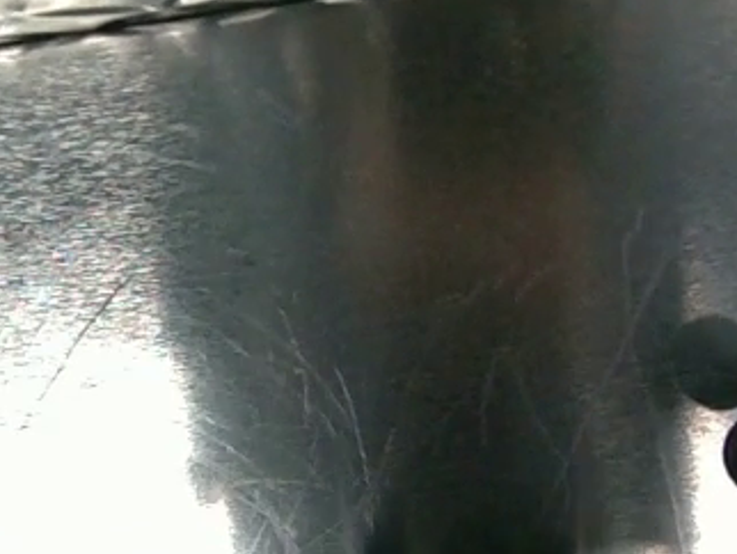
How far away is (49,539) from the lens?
0.325ft

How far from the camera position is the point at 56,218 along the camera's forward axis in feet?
0.30

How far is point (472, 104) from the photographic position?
0.280ft

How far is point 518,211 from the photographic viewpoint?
8.7 cm

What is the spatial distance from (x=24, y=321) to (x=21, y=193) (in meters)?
0.01

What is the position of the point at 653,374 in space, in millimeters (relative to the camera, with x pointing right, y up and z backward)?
(29, -10, -89)

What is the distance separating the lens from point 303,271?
9.0 centimetres

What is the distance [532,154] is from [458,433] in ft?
0.10

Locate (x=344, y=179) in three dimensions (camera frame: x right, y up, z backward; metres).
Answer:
(-0.002, 0.009, -0.088)

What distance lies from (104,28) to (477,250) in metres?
0.04

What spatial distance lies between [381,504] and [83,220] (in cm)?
4.2

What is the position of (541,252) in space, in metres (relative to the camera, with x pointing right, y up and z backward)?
(0.017, 0.002, -0.088)

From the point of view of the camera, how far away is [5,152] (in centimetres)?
9.1

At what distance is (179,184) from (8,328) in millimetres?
24

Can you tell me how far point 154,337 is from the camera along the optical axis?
93mm

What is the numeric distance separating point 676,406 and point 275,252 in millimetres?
44

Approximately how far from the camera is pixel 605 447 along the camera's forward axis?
0.300 ft

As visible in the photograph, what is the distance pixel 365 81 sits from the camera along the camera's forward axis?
0.09 metres
